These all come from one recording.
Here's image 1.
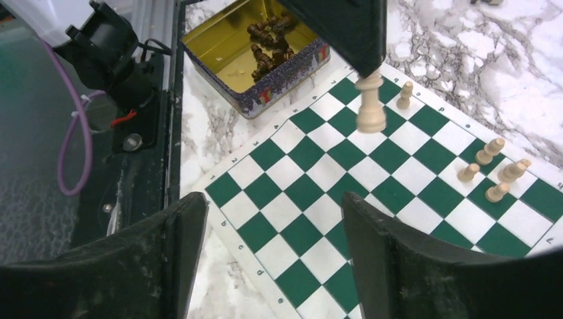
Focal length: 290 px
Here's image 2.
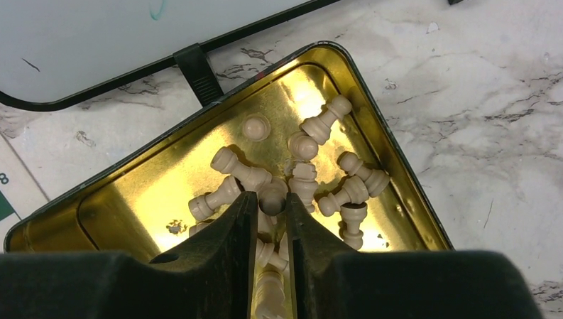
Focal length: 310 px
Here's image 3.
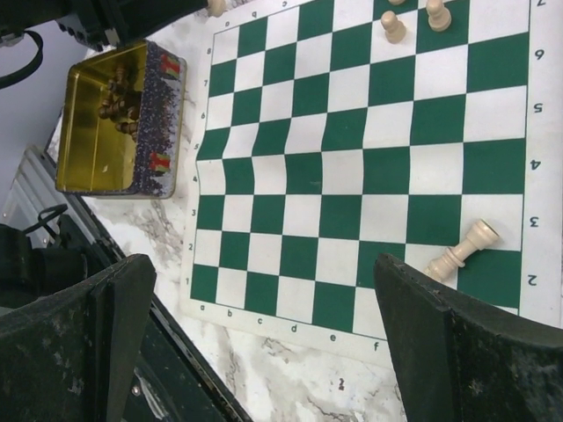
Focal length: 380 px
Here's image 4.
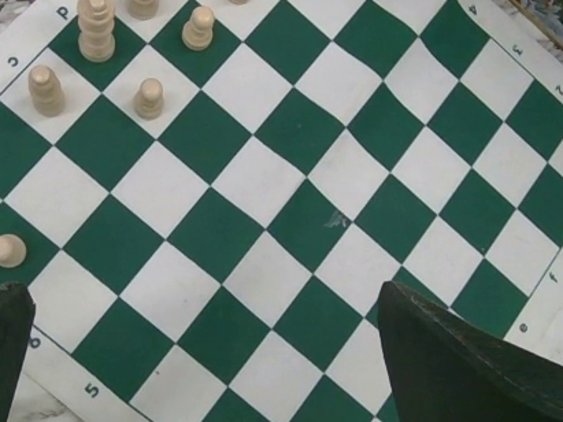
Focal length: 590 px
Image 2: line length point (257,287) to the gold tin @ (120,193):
96mm
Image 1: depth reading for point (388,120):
381mm
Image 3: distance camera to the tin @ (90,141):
528mm
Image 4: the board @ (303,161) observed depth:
326mm
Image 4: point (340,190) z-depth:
331mm
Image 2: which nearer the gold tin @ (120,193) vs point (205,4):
Point (205,4)
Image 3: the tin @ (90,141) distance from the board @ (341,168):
384mm
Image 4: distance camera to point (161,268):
298mm
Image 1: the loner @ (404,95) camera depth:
364mm
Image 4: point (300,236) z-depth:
321mm
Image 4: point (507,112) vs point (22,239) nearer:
Point (22,239)
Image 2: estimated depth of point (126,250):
183mm
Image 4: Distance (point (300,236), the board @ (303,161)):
41mm
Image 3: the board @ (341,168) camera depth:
322mm
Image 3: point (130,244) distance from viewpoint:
475mm
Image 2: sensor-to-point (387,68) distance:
180mm
